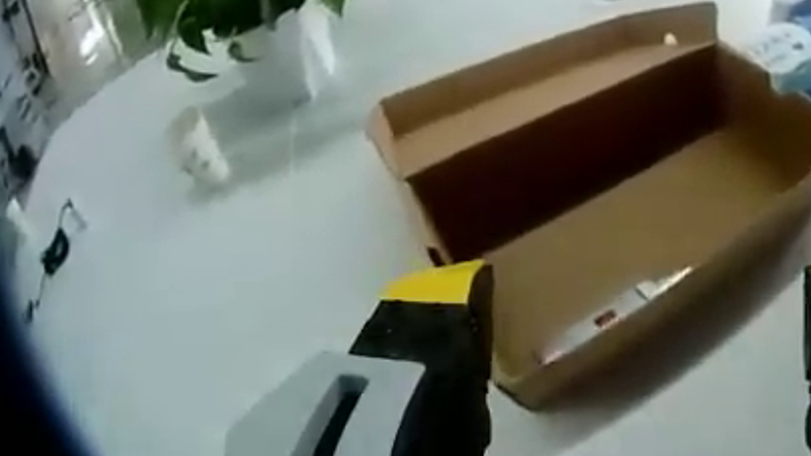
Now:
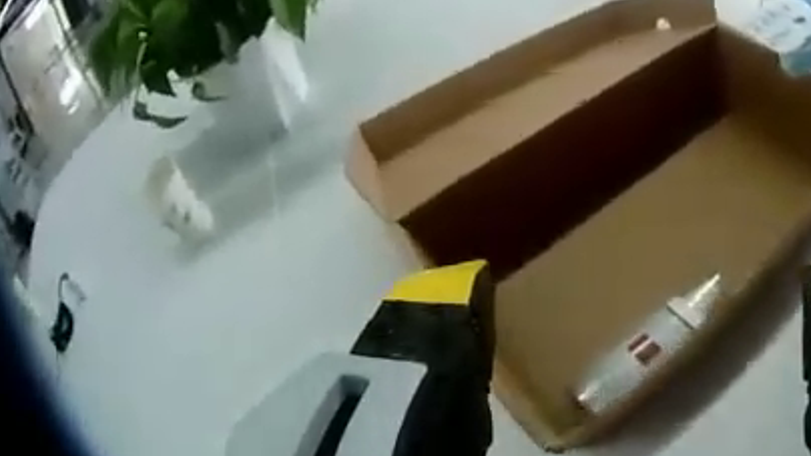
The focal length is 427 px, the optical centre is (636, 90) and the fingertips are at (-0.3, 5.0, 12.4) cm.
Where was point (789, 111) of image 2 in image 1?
[780, 129]
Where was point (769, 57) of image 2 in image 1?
[761, 76]
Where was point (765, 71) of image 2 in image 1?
[757, 89]
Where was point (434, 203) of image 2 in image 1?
[444, 167]
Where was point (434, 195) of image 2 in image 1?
[444, 159]
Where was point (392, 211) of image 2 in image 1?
[403, 170]
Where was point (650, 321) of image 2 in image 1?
[618, 300]
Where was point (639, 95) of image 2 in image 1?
[638, 99]
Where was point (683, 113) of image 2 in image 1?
[678, 121]
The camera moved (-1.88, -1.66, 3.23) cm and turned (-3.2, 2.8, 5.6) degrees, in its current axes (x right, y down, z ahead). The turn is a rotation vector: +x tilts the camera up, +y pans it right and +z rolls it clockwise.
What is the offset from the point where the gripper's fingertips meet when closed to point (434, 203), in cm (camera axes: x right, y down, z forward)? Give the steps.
Match in image 1: (444, 167)
Lens distortion: too large to triangulate
Depth ~ 22.8 cm
Right of the camera ~ -12.1 cm
Down from the camera ~ 6.8 cm
From the fingertips = (right, down, depth) - fingertips = (-12.1, 6.8, 22.8) - (-0.3, 5.0, 12.4) = (-11.8, 1.8, 10.4) cm
Between the fingers? no
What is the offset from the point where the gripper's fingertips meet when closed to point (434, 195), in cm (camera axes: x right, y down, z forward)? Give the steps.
Match in image 1: (444, 159)
Lens distortion: large, but it has little effect on this depth
With the camera's turn undone = (444, 159) rotated by (3.2, -2.8, -5.6) degrees = (427, 156)
Parallax in y = 156 - 195 = -39 px
Pixels from centre = 156 - 90 = 66 px
Depth = (focal length * move down - pixels from centre * move ahead) / parallax = (427 * (-1.66) - 66 * 3.23) / (-39) = (-708.82 - 213.18) / (-39) = -922 / (-39) = 23.6 cm
Right of the camera ~ -12.4 cm
Down from the camera ~ 6.5 cm
From the fingertips = (right, down, depth) - fingertips = (-12.4, 6.5, 23.6) - (-0.3, 5.0, 12.4) = (-12.1, 1.5, 11.2) cm
Between the fingers? no
